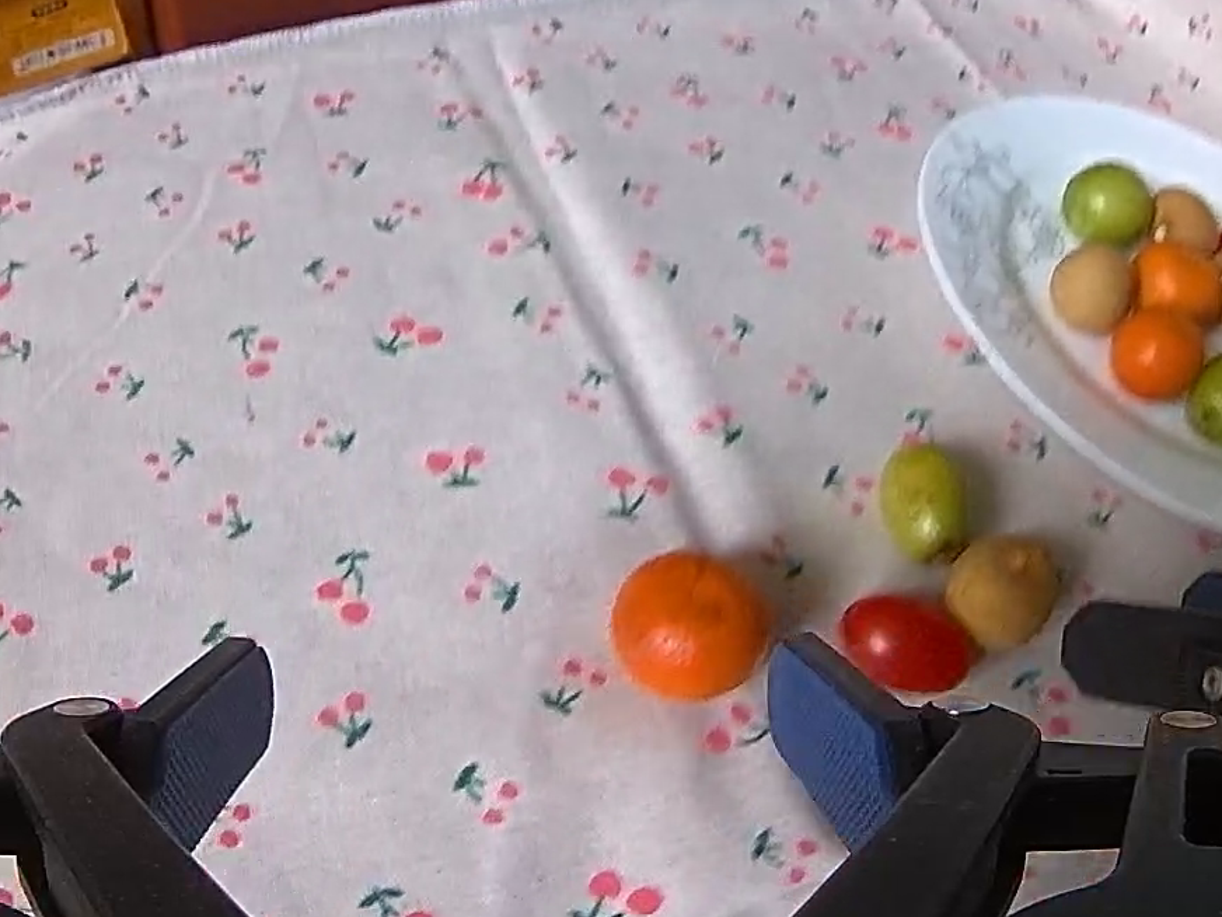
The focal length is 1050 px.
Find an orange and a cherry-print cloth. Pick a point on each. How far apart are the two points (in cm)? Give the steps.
Orange: pixel (688, 626), depth ~ 20.2 cm
Cherry-print cloth: pixel (353, 348), depth ~ 27.5 cm
Difference in the image plane ~ 9.7 cm
Depth difference = 27.5 - 20.2 = 7.3 cm
Straight-line distance = sqrt(difference in the image plane**2 + depth difference**2) = sqrt(9.7**2 + 7.3**2) = 12.1 cm
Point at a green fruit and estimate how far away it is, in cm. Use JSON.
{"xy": [922, 487], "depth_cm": 23.0}
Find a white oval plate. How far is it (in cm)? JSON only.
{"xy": [992, 182], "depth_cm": 32.0}
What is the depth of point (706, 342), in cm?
28.0
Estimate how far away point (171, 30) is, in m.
0.348
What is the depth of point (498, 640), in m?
0.224
